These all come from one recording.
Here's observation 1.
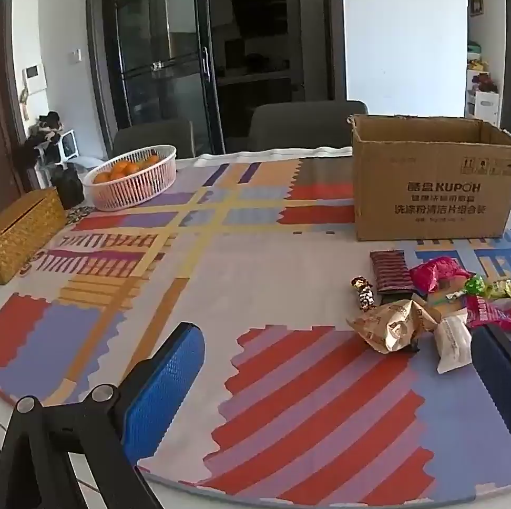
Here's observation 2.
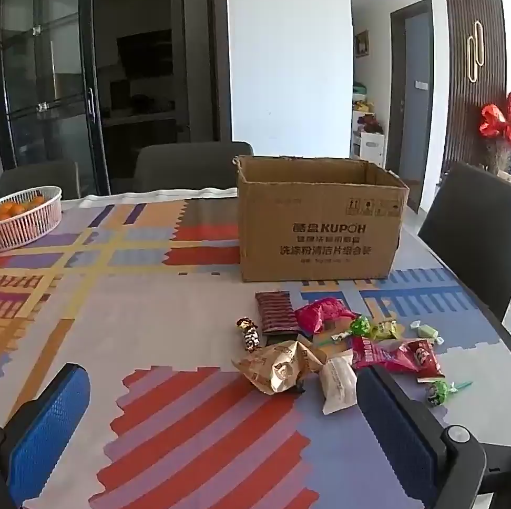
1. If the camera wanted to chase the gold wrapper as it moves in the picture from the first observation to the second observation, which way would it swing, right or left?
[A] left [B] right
[A]
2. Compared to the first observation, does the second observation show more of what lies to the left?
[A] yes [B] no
[B]
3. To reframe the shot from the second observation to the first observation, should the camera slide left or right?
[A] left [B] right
[A]
